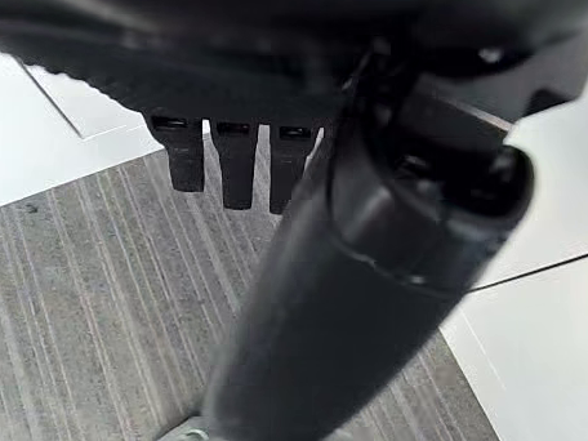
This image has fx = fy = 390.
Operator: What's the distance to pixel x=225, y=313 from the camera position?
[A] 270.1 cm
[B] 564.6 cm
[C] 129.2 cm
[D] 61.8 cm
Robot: D
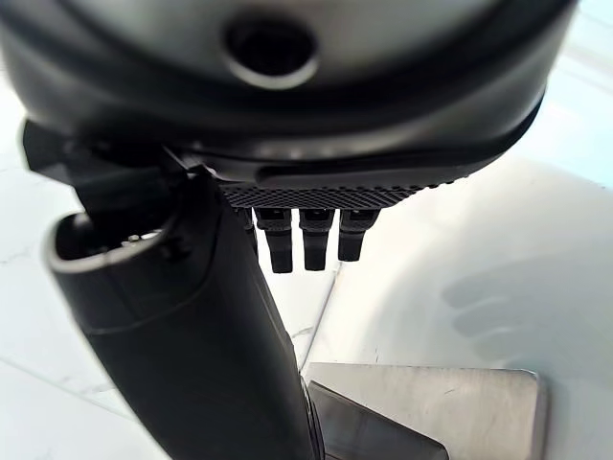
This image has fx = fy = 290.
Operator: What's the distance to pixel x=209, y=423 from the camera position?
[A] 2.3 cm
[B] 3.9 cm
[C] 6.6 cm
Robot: C
